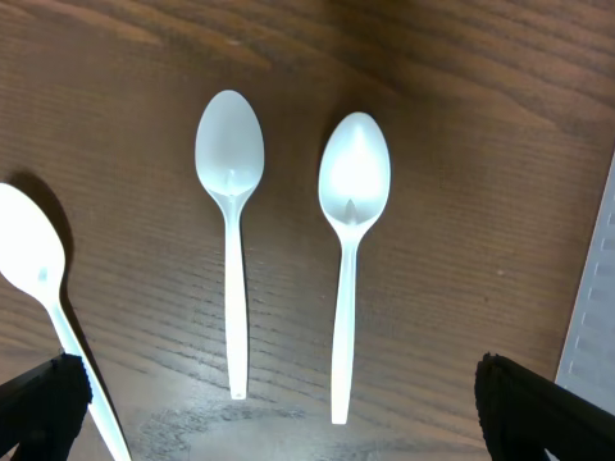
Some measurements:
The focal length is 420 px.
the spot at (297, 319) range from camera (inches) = 9.1
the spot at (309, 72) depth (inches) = 9.1
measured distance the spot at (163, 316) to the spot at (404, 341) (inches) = 5.3
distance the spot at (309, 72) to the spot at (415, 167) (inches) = 3.1
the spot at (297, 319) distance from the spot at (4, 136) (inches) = 7.6
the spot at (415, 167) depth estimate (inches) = 9.3
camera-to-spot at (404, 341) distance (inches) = 9.3
